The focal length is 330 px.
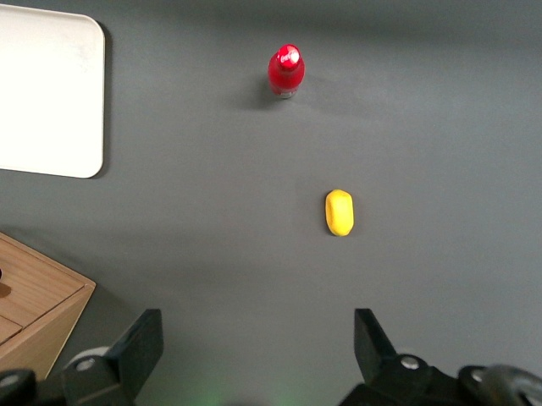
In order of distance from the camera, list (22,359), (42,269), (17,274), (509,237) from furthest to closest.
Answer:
(509,237)
(42,269)
(17,274)
(22,359)

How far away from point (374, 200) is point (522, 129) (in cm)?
28.8

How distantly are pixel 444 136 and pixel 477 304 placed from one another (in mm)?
338

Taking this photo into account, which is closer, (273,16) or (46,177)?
(273,16)

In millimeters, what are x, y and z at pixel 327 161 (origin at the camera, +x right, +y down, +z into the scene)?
(93, -75, 580)

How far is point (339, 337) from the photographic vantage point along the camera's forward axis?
0.644 meters

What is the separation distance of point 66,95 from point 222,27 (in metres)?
0.291

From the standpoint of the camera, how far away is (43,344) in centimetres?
51.5

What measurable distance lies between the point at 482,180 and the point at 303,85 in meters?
0.367

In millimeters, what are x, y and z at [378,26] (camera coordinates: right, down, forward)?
(173, -295, 540)

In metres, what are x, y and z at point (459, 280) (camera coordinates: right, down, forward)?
(0.356, 0.149, 0.625)

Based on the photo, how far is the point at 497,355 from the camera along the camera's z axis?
656 mm

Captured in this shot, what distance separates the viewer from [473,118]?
0.569 meters

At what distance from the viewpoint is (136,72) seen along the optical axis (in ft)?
1.801

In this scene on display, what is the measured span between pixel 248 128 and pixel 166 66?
0.565ft

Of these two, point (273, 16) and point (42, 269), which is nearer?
point (273, 16)

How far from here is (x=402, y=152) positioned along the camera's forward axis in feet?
1.899

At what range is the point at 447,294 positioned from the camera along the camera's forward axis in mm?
630

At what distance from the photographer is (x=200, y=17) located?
1.753ft

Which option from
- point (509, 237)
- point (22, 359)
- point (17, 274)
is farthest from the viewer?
point (509, 237)

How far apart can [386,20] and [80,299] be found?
711 mm

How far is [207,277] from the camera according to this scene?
618mm

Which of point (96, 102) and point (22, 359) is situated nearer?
point (22, 359)
